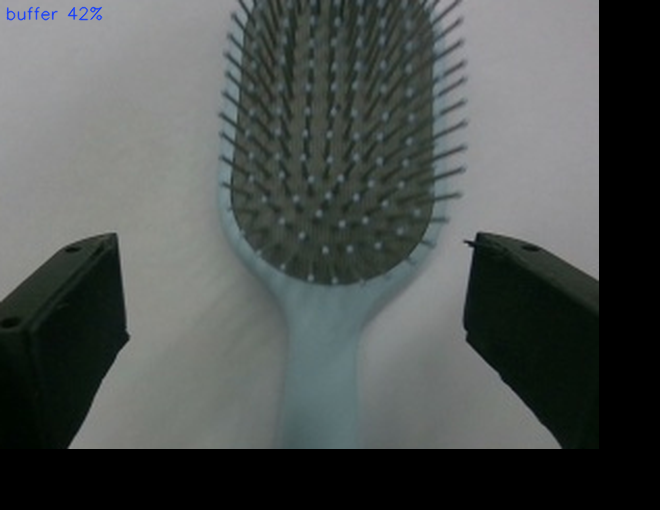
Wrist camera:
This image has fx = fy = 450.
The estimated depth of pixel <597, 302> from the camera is 72 mm.
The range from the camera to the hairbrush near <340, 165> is 137 mm.
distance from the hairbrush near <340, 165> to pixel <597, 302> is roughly 79 mm
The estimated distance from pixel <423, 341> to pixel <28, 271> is 139 mm.
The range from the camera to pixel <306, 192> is 135 mm.
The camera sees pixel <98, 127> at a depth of 162 mm.
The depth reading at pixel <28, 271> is 153 mm.
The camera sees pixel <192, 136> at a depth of 162 mm.
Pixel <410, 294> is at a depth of 155 mm.
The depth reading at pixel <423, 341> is 153 mm.
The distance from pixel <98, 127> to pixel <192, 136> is 36 mm.
